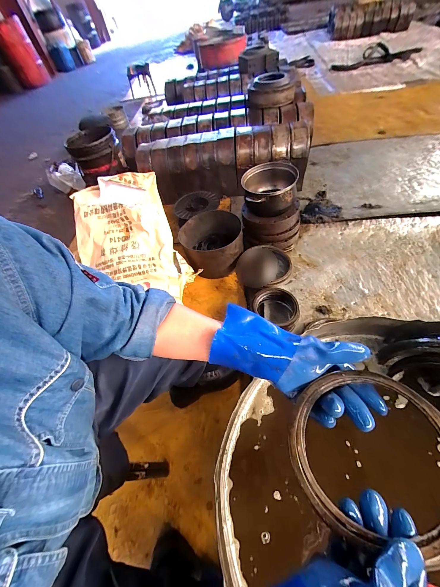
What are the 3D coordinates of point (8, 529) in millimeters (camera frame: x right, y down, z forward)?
(-173, 193, 192)

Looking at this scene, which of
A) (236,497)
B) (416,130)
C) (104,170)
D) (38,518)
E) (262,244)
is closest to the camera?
(38,518)

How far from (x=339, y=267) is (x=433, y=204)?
708mm

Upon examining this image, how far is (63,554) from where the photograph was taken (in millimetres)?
200

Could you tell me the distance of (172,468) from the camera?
2.142ft

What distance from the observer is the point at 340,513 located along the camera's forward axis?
242mm

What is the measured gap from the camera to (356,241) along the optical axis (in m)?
1.029

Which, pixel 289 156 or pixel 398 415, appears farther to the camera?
pixel 289 156

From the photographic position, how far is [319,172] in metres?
1.407

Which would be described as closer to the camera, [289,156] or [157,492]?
[157,492]

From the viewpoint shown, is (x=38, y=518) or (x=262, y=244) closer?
(x=38, y=518)

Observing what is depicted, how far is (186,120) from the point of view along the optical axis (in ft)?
4.819

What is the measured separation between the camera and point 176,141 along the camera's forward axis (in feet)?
4.246

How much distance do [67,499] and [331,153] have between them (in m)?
1.948

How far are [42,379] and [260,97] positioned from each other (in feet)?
5.829

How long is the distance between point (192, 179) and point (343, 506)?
1.361m

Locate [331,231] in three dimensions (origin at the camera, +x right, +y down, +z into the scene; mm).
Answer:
(502, -280, 1061)

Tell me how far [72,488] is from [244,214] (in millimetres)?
955

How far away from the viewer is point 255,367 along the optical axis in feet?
1.058

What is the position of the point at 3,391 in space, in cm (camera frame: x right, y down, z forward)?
(-19.1, 8.7, 20.7)

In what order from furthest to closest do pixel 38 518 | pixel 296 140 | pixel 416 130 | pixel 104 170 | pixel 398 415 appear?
pixel 416 130 > pixel 104 170 > pixel 296 140 > pixel 398 415 > pixel 38 518

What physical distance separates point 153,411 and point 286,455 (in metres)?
0.484

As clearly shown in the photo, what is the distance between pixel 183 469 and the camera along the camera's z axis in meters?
0.646
